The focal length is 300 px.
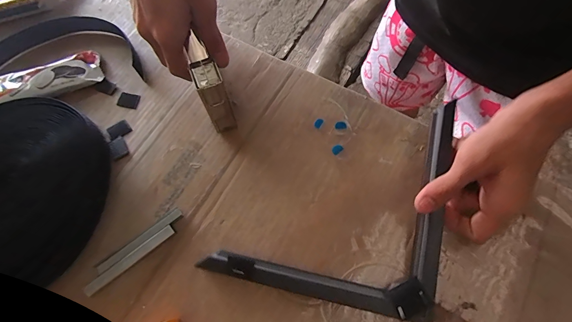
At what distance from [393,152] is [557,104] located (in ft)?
0.431

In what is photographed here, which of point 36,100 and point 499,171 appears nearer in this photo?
point 499,171

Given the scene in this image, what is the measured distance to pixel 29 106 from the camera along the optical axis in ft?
1.071

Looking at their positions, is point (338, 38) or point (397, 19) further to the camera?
point (338, 38)

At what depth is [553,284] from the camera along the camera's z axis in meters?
0.257

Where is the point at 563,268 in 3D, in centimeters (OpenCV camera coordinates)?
(24.0, 9.3, 26.1)

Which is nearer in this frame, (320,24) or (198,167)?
(198,167)

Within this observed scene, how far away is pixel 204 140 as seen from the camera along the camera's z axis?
0.327 meters

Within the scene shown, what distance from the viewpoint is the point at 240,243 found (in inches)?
11.35

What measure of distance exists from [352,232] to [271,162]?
0.355ft

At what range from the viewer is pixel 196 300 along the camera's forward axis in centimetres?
27.3

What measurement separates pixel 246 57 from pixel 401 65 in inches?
11.33

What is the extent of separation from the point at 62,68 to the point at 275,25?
1242 mm

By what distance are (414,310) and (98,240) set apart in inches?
11.38

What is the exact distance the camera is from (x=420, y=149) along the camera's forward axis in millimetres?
311

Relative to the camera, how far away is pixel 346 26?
1367 millimetres

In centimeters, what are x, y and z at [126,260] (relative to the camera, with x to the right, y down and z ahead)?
(-14.7, 9.2, 27.7)

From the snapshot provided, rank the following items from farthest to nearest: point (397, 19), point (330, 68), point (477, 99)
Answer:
point (330, 68) → point (397, 19) → point (477, 99)

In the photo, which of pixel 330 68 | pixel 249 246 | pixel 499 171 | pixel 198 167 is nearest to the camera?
pixel 499 171

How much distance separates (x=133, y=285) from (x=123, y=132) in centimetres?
16.2

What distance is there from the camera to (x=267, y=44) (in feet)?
4.619

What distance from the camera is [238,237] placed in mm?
291

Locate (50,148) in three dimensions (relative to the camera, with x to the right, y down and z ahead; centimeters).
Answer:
(-24.1, -1.2, 30.7)
